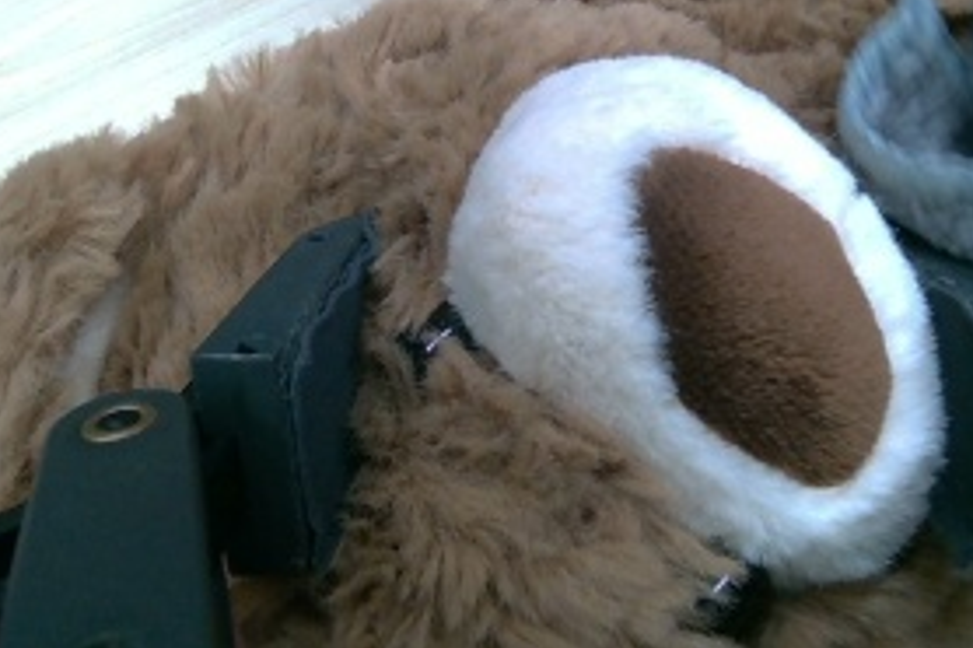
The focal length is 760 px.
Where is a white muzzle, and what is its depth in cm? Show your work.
Position in the image: (558, 229)
Edges: (504, 123), (930, 482)
Size in the image = √((930 − 504)² + (482 − 123)²) = 557 px
Actual size ≈ 6.0 cm
Distance = focal length × actual size ÷ size in the image = 760 × 6.0 ÷ 557 = 8.2 cm
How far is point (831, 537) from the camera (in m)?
0.075
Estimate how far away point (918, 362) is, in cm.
8.0
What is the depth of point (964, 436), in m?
0.076
